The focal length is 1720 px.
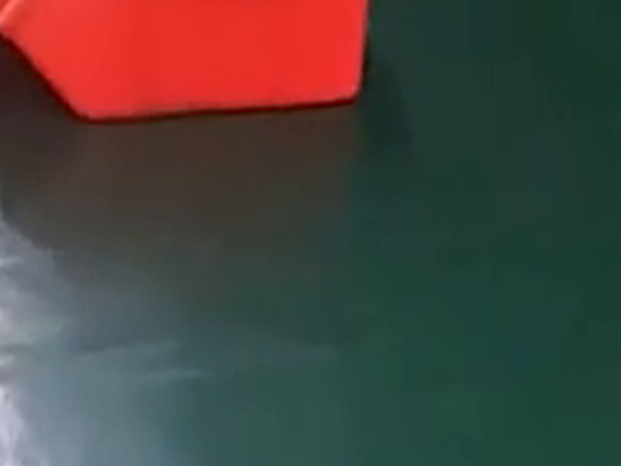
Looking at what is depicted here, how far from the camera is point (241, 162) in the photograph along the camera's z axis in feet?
1.940

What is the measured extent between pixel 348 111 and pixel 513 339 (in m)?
0.135

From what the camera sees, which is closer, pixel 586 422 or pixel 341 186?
pixel 586 422

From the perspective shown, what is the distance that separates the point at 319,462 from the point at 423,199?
13.6cm

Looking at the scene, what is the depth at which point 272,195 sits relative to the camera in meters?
0.597

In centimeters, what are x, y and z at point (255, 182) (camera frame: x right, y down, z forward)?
(-1.9, -1.8, 59.6)

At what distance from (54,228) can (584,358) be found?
0.219m

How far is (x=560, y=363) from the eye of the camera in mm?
483

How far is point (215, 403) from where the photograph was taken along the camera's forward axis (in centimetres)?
48.1

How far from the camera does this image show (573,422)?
1.618ft

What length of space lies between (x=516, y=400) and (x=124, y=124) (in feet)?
0.564

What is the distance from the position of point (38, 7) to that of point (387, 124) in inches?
5.07

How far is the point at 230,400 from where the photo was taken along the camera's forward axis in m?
0.482

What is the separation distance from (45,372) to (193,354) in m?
0.041

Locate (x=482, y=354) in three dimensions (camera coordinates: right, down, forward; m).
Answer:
(0.048, 0.034, 0.483)

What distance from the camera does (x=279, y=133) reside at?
0.587 meters

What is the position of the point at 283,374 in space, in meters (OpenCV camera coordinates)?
(-0.007, 0.039, 0.481)

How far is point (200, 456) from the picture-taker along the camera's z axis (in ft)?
1.605

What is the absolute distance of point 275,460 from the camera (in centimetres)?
49.4
